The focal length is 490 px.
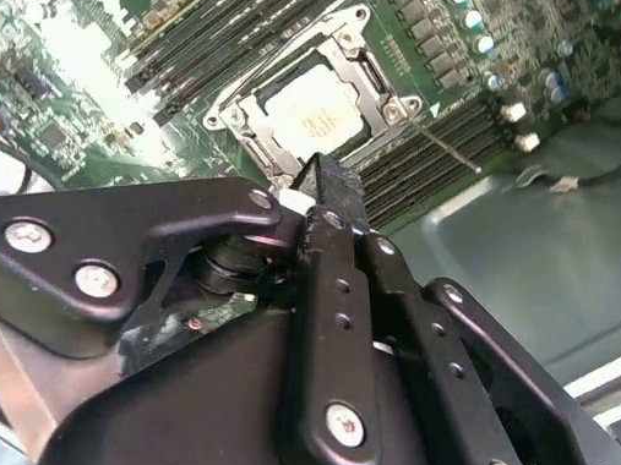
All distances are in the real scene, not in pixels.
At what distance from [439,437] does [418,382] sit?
1.2 cm

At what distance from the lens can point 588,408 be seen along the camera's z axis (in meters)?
0.17

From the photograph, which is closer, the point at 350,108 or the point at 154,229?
the point at 154,229

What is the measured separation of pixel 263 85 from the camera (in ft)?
0.82

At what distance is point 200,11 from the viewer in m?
0.23

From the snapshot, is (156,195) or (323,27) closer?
(156,195)

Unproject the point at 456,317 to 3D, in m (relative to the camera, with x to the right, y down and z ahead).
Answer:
(0.034, 0.020, 0.116)

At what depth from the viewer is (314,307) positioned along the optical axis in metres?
0.09

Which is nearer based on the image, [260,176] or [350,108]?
[350,108]

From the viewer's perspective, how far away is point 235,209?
0.353 feet

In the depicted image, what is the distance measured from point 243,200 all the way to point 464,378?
60 mm

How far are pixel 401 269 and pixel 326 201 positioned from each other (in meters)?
0.03

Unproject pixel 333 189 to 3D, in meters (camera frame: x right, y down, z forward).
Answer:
(0.007, -0.014, 0.151)

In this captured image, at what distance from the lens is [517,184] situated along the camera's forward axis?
0.27 metres

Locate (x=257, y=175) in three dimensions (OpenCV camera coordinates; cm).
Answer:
(-3.0, -3.3, 27.9)

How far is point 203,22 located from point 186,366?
208 millimetres

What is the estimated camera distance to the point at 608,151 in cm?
24.8

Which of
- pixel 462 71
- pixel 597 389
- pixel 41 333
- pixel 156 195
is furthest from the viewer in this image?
pixel 462 71

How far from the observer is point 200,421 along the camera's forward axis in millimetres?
64

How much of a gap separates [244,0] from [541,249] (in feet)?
0.61

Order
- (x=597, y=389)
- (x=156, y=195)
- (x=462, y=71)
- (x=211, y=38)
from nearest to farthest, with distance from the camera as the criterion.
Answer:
(x=156, y=195)
(x=597, y=389)
(x=211, y=38)
(x=462, y=71)

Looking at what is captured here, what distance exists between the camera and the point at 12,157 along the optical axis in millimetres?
253
